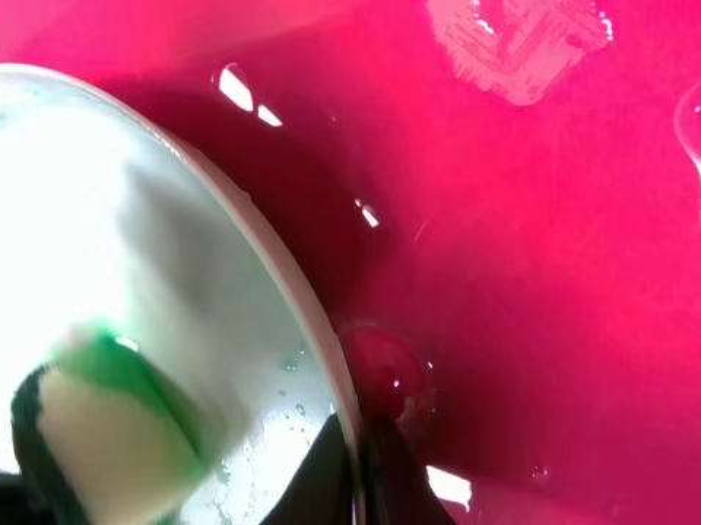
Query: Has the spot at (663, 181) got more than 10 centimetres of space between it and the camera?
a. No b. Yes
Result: a
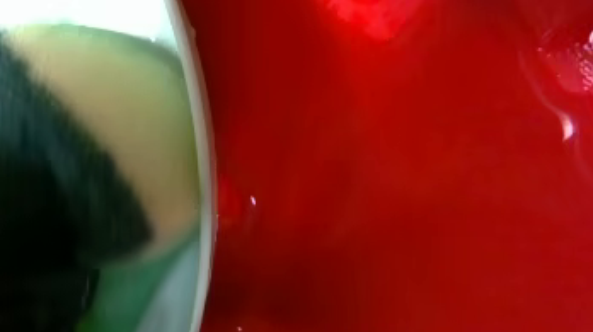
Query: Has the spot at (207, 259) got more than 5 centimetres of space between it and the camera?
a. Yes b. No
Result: a
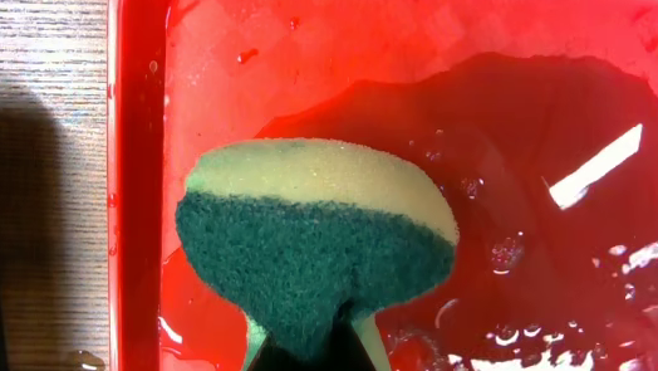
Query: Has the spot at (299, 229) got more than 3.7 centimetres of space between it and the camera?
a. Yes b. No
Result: a
